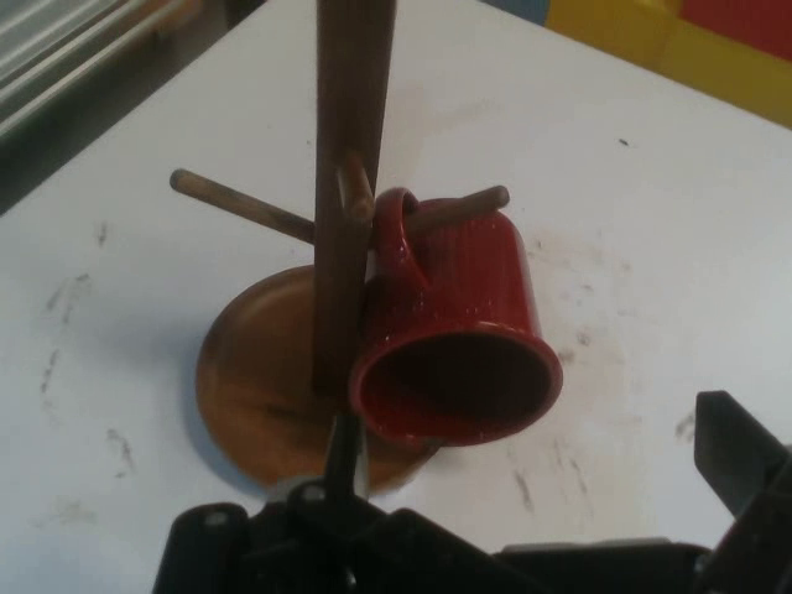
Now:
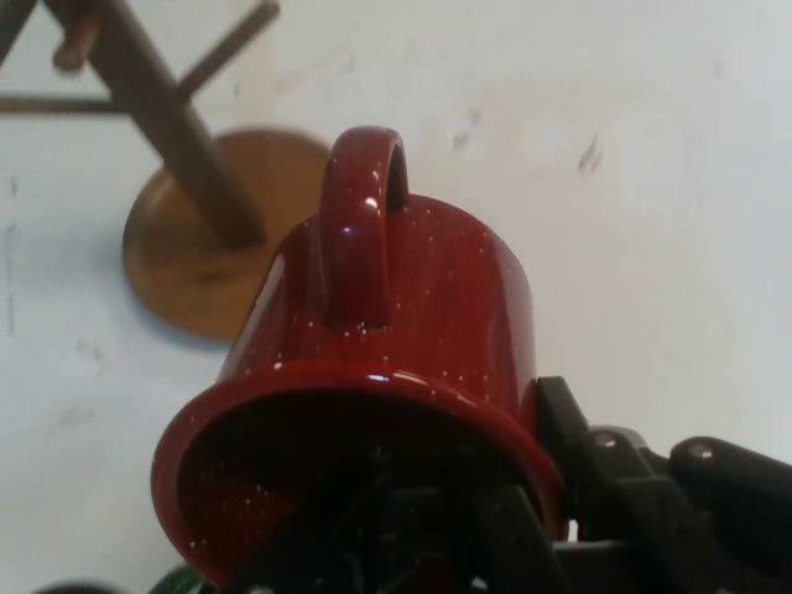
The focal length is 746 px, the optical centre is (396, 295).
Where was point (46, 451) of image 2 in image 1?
[30, 541]
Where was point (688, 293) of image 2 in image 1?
out of view
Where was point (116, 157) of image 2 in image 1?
[220, 248]
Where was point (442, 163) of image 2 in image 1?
hidden
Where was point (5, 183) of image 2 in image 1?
[95, 230]
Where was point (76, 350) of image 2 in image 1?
[105, 436]
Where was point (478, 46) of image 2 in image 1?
[606, 281]
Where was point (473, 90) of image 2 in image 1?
[592, 322]
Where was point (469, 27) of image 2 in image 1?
[601, 260]
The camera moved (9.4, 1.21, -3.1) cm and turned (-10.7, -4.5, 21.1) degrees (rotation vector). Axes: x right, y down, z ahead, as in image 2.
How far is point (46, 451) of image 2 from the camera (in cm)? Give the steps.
In image 1: (30, 541)
Lens distortion: small
With the camera's turn undone = (30, 541) rotated by (10.7, 4.5, -21.1) degrees = (195, 486)
Disparity in x = 195 − 46 = 149 px
Pixels from centre = 195 − 396 = -201 px
Depth = (focal length × move right − pixels from centre × move ahead) ÷ disparity = (746 × 9.4 − (-201) × (-3.1)) ÷ 149 = (7012.4 − 623.1) ÷ 149 = 6389.3 ÷ 149 = 42.9 cm
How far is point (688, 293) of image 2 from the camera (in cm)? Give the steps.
In image 1: out of view, so can't triangulate
Depth by eye ≈ 41.8 cm
